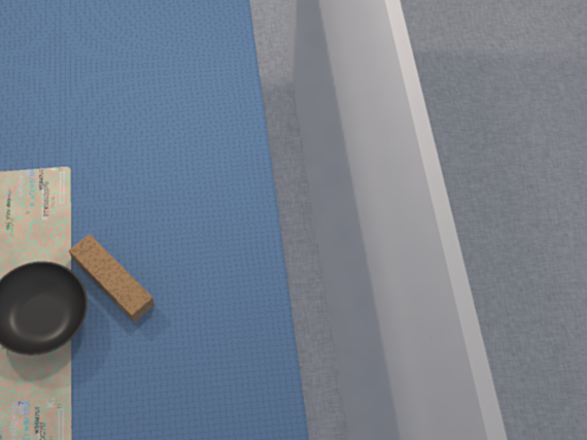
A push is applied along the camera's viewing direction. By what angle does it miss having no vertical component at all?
about 61°

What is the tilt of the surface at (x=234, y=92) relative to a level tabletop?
about 0°

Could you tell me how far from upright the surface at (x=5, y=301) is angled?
about 49°

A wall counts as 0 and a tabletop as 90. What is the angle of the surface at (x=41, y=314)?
about 90°

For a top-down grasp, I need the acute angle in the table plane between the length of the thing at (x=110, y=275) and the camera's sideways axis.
about 44°

